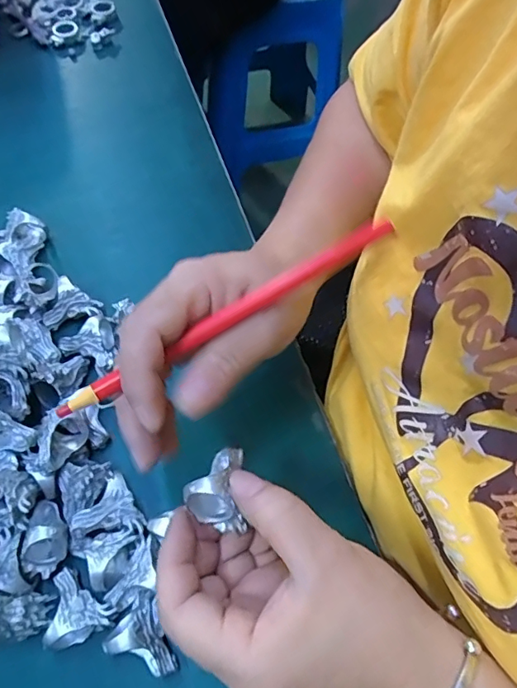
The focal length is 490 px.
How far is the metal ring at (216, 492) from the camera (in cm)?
22.2
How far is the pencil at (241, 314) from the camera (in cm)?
21.9
